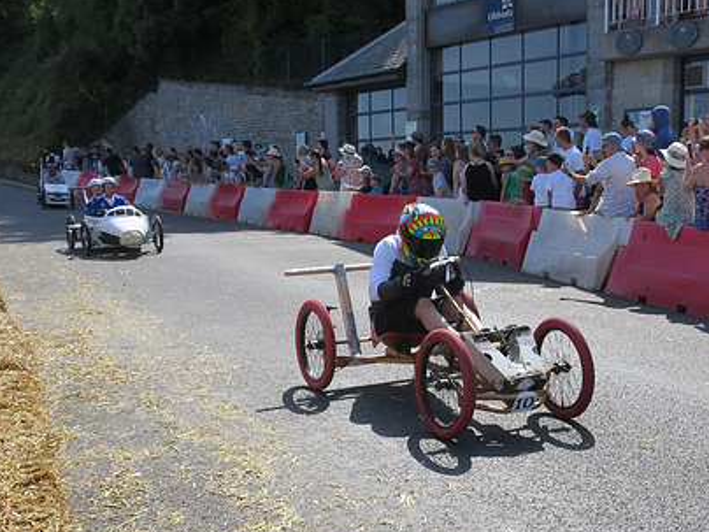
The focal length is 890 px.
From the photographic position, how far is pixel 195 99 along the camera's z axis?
3931 centimetres

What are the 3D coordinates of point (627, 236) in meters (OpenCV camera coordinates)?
(3.24, -0.35, 10.55)

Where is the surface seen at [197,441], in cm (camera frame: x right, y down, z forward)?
(-91, 102, 514)

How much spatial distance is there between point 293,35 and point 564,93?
1603 centimetres

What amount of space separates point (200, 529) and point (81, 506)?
2.13 ft

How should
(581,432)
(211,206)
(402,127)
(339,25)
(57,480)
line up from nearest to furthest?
(57,480) < (581,432) < (211,206) < (402,127) < (339,25)

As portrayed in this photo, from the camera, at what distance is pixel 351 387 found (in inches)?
254

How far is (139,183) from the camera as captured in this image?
28490 millimetres

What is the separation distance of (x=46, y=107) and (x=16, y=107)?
6.95 metres

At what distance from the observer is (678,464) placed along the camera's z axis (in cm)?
472

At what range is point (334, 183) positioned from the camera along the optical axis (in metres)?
20.5

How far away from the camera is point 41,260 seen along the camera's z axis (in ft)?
46.3

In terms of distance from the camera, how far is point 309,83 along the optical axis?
2984cm

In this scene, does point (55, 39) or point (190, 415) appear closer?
point (190, 415)

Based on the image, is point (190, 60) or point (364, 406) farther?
point (190, 60)

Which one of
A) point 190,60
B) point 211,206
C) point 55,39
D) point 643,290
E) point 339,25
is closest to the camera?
point 643,290

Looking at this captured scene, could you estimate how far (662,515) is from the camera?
13.3ft

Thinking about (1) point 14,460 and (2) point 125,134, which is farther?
(2) point 125,134

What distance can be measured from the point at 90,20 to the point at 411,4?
80.6 feet

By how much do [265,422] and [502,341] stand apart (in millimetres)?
1555

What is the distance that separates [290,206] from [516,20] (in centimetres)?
821

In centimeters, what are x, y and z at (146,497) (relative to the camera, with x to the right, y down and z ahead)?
(-101, 112, 430)

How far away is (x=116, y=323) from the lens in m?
8.73
